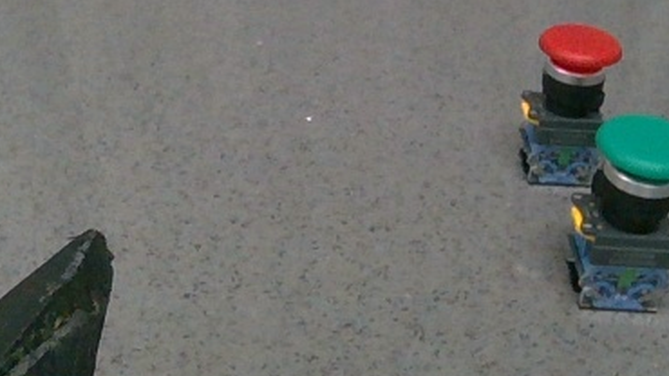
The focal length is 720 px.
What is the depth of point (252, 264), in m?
0.314
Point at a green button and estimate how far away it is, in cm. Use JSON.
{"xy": [648, 147], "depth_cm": 26.0}
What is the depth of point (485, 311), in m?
0.293
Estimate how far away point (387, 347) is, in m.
0.276
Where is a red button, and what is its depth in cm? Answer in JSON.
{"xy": [575, 47], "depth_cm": 33.8}
